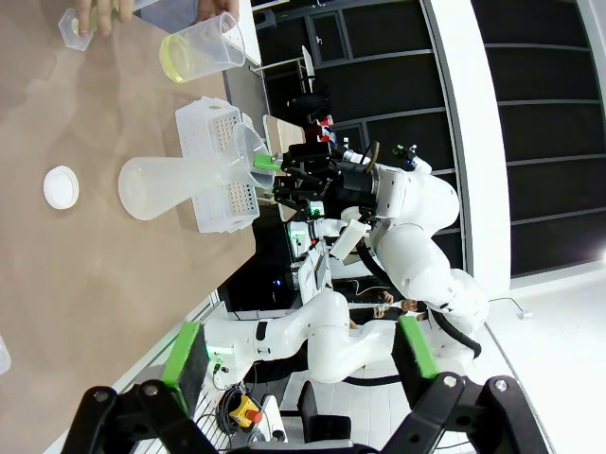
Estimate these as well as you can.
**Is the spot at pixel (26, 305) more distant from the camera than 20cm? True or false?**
True.

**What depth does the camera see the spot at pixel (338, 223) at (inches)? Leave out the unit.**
77.0

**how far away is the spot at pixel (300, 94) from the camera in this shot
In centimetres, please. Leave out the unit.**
435.5

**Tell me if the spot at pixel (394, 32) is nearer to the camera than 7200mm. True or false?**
True.

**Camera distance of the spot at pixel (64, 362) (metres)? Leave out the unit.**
0.315

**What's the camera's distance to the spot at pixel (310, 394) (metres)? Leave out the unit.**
2.504

